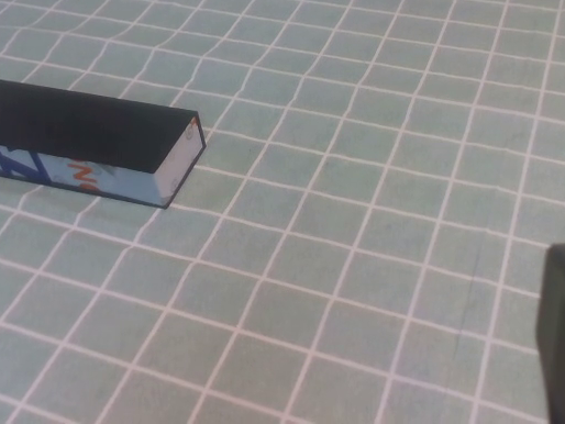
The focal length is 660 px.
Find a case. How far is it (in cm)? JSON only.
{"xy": [86, 144], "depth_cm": 47.1}
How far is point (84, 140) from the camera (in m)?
0.475
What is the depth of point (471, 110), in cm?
54.5
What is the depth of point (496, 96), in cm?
55.6
